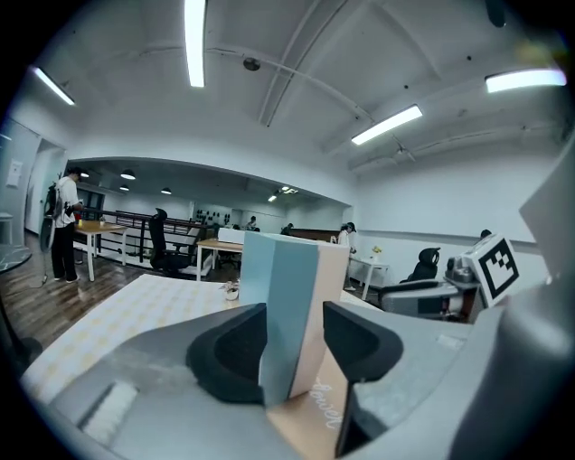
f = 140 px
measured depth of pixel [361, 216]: 10.9 feet
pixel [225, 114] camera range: 7.4 feet
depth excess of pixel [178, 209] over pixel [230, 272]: 6.5 feet
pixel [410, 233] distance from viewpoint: 7.1 feet
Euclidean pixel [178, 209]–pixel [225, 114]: 14.7 feet
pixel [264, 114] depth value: 7.5 feet
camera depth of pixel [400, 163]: 7.7 feet
